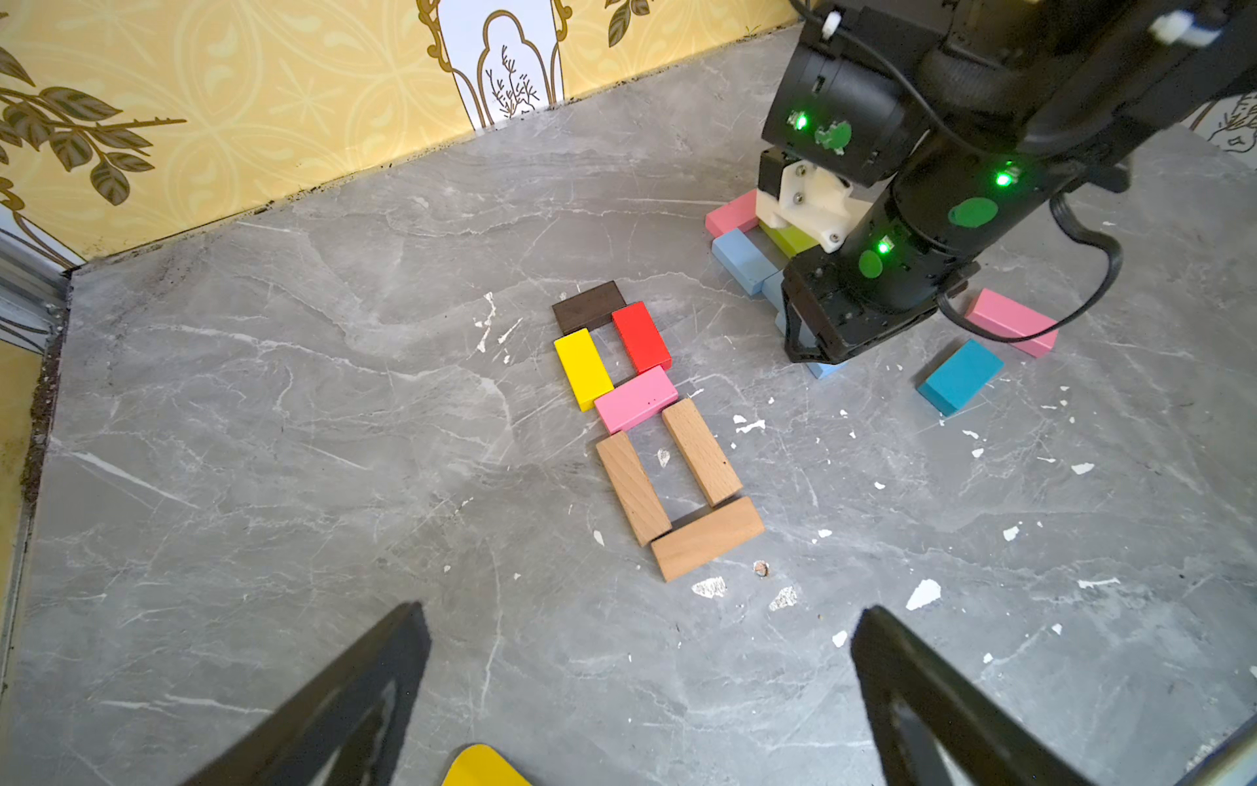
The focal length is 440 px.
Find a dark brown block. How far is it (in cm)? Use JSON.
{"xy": [586, 309], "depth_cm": 37.8}
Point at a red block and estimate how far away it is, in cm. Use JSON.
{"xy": [639, 334], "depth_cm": 36.3}
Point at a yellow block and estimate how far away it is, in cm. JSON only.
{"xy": [578, 353], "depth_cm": 35.8}
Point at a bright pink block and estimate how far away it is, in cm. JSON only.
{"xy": [735, 217], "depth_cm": 41.1}
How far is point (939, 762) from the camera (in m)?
0.08
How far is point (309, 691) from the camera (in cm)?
7.0
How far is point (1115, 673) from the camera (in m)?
0.26
